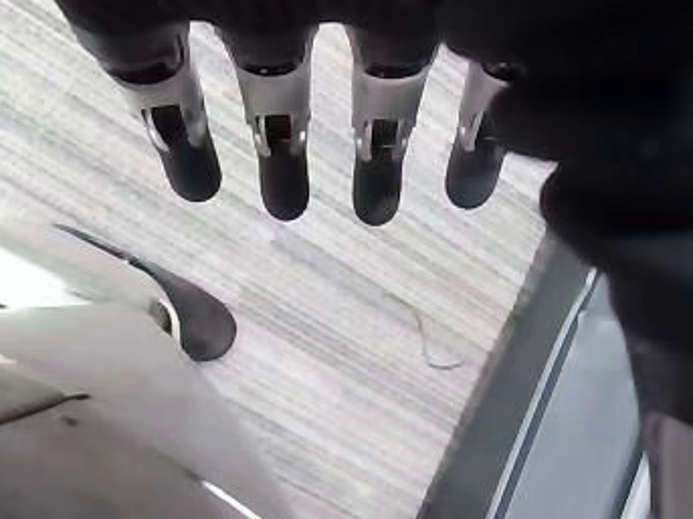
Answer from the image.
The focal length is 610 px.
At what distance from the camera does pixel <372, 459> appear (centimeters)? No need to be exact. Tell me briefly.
The camera sees pixel <372, 459> at a depth of 57 centimeters.
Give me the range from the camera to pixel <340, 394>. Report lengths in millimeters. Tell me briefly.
Pixel <340, 394> sits 585 millimeters from the camera.
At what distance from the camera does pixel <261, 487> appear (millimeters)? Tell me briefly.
Measured from the camera, pixel <261, 487> is 132 millimeters away.
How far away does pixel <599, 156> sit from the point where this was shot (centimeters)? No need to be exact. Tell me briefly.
The estimated depth of pixel <599, 156> from the camera is 6 centimeters.
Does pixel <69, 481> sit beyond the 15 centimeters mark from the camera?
No.
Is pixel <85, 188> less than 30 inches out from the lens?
Yes.
